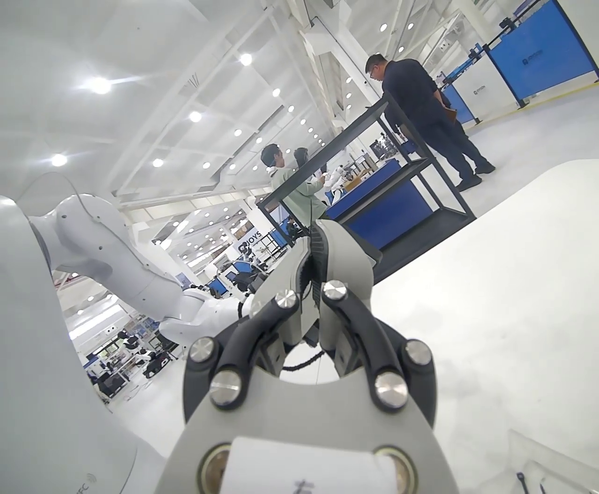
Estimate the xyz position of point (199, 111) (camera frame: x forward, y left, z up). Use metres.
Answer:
(4.284, 2.150, 2.452)

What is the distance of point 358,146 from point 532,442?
16.322ft

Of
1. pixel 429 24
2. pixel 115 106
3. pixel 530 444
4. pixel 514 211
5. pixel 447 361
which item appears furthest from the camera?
pixel 429 24

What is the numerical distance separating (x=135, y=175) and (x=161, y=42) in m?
2.543

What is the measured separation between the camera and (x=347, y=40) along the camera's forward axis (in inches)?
160.28

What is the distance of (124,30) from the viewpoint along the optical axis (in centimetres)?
261.2

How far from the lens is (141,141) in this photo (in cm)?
398.2

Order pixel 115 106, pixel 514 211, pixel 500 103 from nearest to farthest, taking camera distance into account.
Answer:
pixel 514 211
pixel 115 106
pixel 500 103

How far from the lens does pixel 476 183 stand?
2.335m

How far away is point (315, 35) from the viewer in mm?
4110

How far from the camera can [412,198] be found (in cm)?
148.8

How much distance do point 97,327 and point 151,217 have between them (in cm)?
260.7

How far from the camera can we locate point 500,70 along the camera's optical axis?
10.732 feet

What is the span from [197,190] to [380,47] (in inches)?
237.16

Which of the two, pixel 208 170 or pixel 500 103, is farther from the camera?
pixel 208 170

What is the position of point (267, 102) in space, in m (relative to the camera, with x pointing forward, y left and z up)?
(5.363, 0.985, 3.235)

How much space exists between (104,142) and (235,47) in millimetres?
2786

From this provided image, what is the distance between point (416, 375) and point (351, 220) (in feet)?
3.589

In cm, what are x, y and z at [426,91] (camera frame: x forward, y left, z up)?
(203.1, -108.5, 132.4)

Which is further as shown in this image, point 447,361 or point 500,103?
point 500,103

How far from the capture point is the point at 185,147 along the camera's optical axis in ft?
15.556

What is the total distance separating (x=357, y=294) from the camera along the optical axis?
0.322 feet

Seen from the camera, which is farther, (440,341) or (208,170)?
(208,170)
